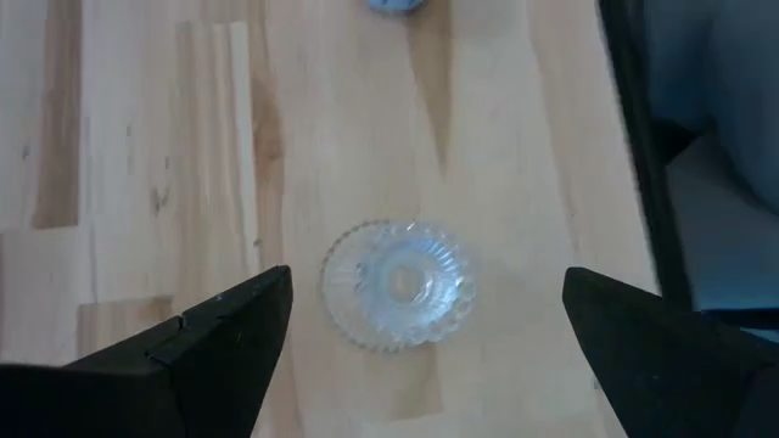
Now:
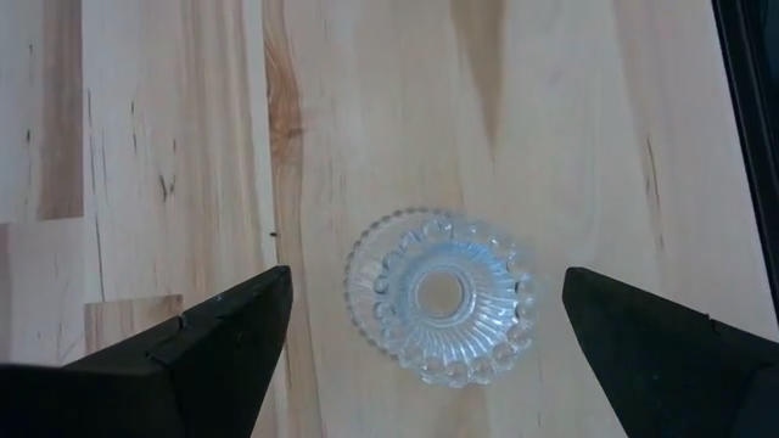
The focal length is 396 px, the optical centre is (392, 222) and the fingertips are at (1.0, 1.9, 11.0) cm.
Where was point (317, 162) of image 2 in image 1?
[295, 180]
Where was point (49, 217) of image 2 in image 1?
[44, 226]
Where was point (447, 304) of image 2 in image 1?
[410, 286]
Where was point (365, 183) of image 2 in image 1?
[337, 198]
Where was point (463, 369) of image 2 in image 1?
[421, 333]
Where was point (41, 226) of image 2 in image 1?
[37, 235]
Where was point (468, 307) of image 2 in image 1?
[425, 287]
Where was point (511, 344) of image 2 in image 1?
[456, 313]
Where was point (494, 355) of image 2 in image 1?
[443, 321]
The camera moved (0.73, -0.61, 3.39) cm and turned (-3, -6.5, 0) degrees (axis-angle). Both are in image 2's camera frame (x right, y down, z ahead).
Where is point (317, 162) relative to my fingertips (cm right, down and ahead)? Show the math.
Same point in image 1: (295, 180)
Lens distortion: small
Without the rotation = (295, 180) rotated by (3, 6.5, 0) degrees = (341, 160)
Parallax in x = 341 - 317 = 24 px
Pixels from centre = 341 - 392 = -51 px
Depth = (focal length · move right - pixels from centre · move ahead) / parallax = (396 · 0.73 - (-51) · 3.39) / 24 = (289.08 - (-172.89)) / 24 = 461.97 / 24 = 19.2 cm
Right of the camera = (x - centre x) · depth / focal length = (317 - 392) · 19.2 / 396 = -3.6 cm
Down from the camera = (y - centre y) · depth / focal length = (162 - 222) · 19.2 / 396 = -2.9 cm
Offset = (right, down, depth) - fingertips = (-3.6, -2.9, 19.2) - (1.0, 1.9, 11.0) = (-4.6, -4.8, 8.2) cm
Would closing now pinch that exact spot? no
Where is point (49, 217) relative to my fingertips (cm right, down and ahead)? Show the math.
Same point in image 1: (44, 226)
Lens distortion: small
Without the rotation = (44, 226) rotated by (3, 6.5, 0) degrees = (116, 206)
Parallax in x = 116 - 49 = 67 px
Pixels from centre = 116 - 392 = -276 px
Depth = (focal length · move right - pixels from centre · move ahead) / parallax = (396 · 0.73 - (-276) · 3.39) / 67 = (289.08 - (-935.64)) / 67 = 1224.72 / 67 = 18.3 cm
Right of the camera ≈ -16.1 cm
Down from the camera ≈ -0.3 cm
Offset = (right, down, depth) - fingertips = (-16.1, -0.3, 18.3) - (1.0, 1.9, 11.0) = (-17.1, -2.2, 7.3) cm
Would closing now pinch that exact spot? no
